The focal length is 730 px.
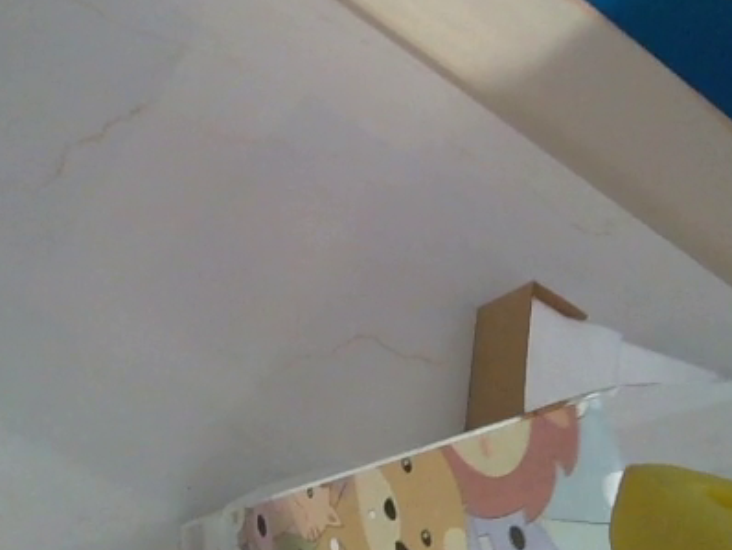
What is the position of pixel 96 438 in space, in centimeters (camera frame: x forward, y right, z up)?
(36.4, -13.8, -8.4)

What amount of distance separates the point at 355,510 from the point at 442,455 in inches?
2.00

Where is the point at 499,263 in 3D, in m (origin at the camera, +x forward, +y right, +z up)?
(0.608, 0.108, 0.010)

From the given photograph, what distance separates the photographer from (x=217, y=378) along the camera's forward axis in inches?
16.48

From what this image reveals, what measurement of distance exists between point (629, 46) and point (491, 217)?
0.189 meters

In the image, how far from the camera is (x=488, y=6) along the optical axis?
0.620m

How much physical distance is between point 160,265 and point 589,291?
402 mm

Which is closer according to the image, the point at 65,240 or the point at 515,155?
the point at 65,240

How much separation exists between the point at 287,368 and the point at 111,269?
0.405 ft

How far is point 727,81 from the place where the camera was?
0.644 m

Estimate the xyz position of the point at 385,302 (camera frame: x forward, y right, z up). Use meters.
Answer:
(0.518, 0.013, -0.019)

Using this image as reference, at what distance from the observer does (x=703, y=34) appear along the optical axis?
0.610m

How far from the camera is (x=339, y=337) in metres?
0.482

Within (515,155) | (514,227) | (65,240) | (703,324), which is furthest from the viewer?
(703,324)

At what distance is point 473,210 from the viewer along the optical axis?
615mm

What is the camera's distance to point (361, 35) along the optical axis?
0.618 m

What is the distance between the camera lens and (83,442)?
360 millimetres

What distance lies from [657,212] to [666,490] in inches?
29.22

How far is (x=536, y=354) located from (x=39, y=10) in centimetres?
40.2

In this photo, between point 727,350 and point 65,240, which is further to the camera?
point 727,350

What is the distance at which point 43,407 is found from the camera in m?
0.354

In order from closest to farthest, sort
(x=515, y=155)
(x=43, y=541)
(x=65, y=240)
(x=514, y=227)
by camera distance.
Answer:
(x=43, y=541), (x=65, y=240), (x=514, y=227), (x=515, y=155)

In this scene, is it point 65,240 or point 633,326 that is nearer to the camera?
point 65,240
